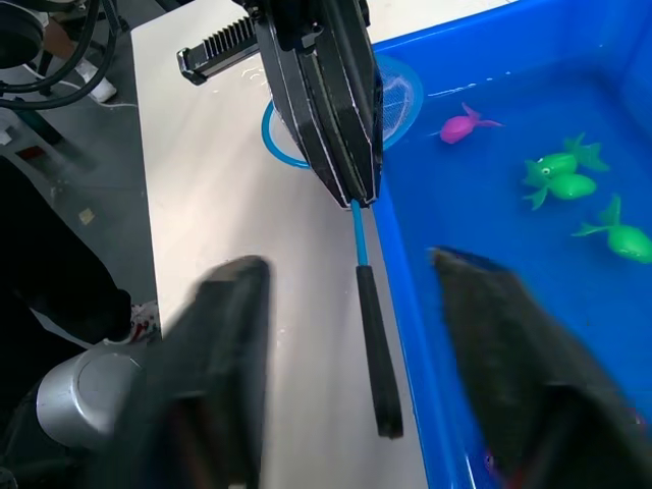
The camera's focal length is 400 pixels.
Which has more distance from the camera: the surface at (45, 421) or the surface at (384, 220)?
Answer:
surface at (45, 421)
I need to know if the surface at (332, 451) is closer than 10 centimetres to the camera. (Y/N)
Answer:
N
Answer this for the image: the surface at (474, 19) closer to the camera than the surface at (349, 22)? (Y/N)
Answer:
N
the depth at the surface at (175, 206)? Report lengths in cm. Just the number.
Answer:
36.3
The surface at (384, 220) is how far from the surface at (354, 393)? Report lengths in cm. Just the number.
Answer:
11.1
